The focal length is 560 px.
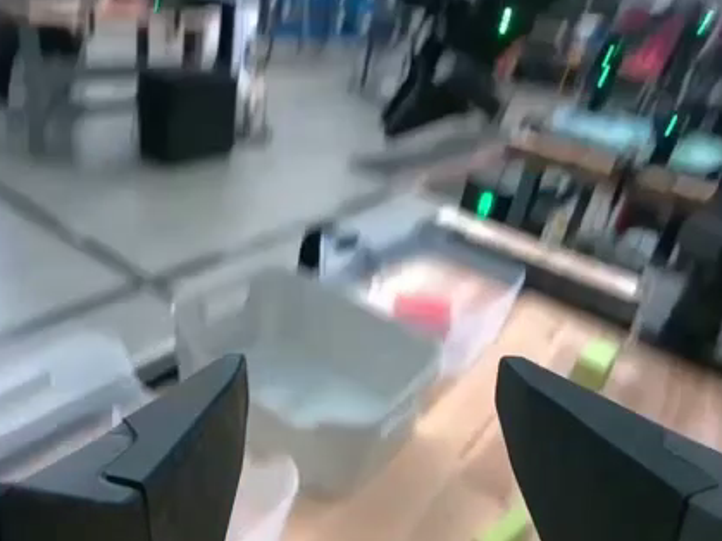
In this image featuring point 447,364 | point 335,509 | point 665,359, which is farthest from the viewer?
point 665,359

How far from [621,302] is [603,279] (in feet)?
0.203

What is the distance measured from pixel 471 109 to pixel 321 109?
4.872 m

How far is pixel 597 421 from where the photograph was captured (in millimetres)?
78

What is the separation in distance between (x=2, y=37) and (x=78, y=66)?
1.324 feet

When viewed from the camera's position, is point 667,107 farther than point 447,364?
Yes

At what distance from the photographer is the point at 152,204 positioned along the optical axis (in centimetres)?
286.0

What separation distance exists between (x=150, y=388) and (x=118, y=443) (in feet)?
1.344

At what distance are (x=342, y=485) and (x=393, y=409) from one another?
0.067 m

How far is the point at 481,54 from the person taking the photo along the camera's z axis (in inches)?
17.73

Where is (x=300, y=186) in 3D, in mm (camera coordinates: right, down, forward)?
(-379, -519, 3483)

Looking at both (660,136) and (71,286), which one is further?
(71,286)

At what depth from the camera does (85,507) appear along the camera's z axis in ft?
0.157

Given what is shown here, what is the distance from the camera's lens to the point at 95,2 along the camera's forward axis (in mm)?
3037

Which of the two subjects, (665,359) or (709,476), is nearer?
(709,476)

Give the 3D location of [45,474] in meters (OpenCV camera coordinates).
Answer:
(-0.035, 0.023, 0.060)

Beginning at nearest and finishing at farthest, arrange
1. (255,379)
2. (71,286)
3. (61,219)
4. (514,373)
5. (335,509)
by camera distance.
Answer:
(514,373) → (335,509) → (255,379) → (71,286) → (61,219)

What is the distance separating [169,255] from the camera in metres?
2.397

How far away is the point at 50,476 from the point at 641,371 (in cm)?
65.9

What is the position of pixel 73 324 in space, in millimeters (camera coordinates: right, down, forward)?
(-984, 185, 1855)

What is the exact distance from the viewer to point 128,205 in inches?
109.57

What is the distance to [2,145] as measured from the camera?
322.8 cm

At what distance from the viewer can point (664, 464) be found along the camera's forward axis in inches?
2.60
